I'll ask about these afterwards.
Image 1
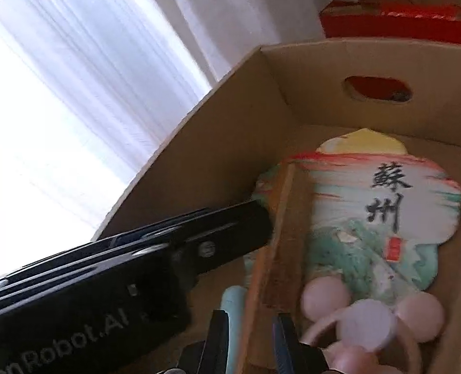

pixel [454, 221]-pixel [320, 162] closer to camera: pixel [454, 221]
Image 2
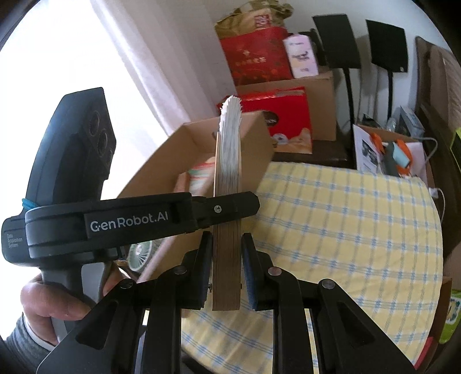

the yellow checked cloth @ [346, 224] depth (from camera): 0.229 m
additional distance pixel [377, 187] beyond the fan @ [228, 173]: 0.095 m
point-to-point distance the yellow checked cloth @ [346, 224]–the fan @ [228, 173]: 0.218 m
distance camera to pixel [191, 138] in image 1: 0.255 m
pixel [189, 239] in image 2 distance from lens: 0.212 m
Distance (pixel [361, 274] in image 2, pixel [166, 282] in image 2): 0.249 m
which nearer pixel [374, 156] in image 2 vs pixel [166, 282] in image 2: pixel [166, 282] in image 2
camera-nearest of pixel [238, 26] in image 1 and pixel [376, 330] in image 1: pixel [376, 330] in image 1
